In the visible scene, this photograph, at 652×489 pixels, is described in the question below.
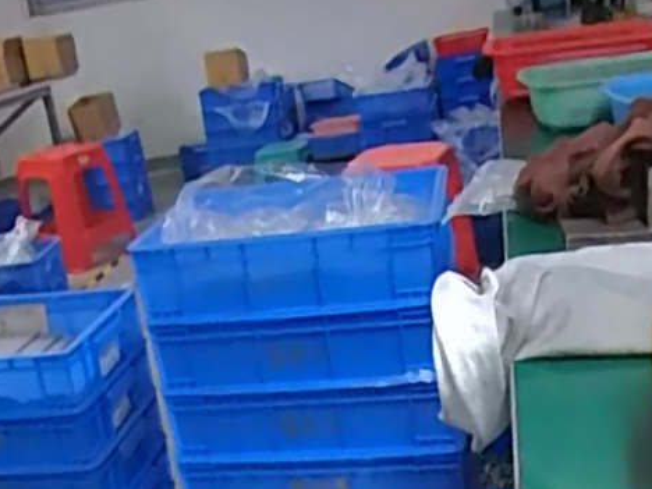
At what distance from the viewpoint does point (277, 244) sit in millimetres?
1124

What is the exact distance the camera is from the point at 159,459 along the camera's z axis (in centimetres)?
166.7

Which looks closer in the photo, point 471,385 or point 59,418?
point 471,385

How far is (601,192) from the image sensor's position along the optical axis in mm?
875

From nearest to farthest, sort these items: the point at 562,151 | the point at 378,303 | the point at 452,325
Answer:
the point at 452,325
the point at 562,151
the point at 378,303

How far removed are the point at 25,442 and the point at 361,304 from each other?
2.180 ft

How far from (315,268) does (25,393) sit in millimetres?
578

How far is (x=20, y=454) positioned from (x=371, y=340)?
0.679 m

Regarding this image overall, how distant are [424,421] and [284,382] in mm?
186

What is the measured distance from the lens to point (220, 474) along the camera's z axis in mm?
1231

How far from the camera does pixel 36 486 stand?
4.876 ft

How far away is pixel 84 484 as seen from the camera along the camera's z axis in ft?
4.848

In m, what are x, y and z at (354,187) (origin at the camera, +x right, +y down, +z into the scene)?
(0.038, -0.075, 1.198)

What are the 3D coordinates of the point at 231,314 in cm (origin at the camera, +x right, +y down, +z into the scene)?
(-12.0, 8.9, 115.5)

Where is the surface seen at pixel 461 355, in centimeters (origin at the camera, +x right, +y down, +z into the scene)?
(9.4, 7.7, 63.2)

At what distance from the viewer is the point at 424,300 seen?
1106mm

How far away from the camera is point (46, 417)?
142.0 centimetres

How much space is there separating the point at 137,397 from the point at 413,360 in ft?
2.185

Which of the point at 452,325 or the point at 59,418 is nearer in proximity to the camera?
the point at 452,325

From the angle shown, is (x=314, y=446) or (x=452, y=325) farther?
(x=314, y=446)

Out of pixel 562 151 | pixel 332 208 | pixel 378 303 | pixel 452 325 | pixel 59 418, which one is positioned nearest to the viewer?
pixel 452 325

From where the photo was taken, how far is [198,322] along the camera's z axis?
1162mm

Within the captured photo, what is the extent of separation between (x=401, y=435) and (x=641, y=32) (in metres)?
0.816
